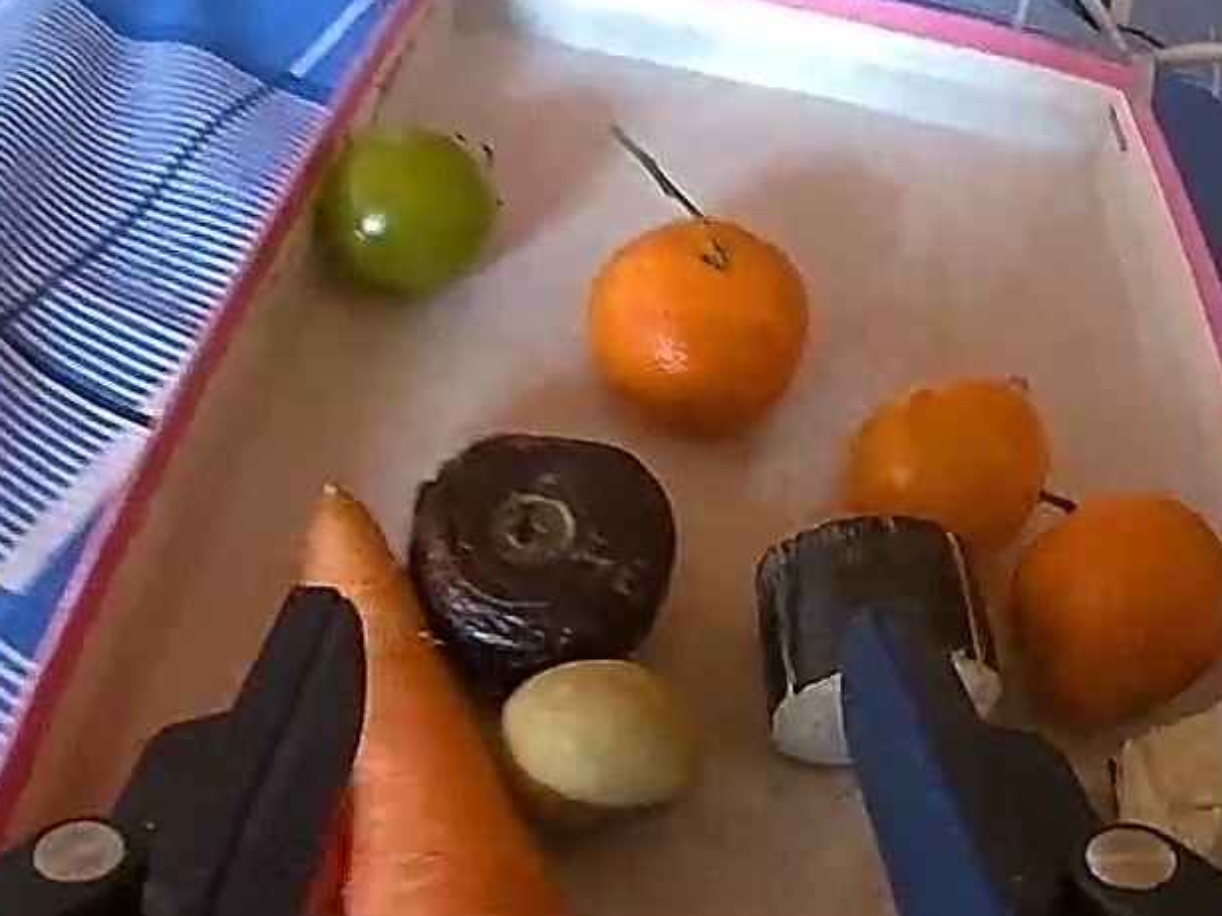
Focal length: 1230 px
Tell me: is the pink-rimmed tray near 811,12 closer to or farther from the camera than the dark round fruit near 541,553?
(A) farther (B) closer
(A)
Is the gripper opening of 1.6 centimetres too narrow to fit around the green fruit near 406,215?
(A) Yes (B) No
(A)
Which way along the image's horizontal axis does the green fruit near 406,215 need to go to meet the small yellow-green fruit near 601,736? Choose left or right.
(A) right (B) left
(A)
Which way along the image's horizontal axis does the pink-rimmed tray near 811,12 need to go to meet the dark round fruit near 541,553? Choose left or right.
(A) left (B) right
(A)
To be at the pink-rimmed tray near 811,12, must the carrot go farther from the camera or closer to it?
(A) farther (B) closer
(A)
